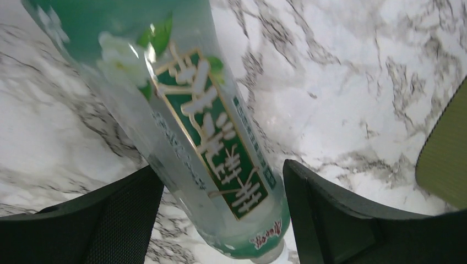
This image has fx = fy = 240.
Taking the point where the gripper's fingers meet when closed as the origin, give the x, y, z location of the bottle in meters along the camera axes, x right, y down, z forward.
[-0.025, -0.049, -0.069]
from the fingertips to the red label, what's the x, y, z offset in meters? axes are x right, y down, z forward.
[0.020, 0.038, -0.023]
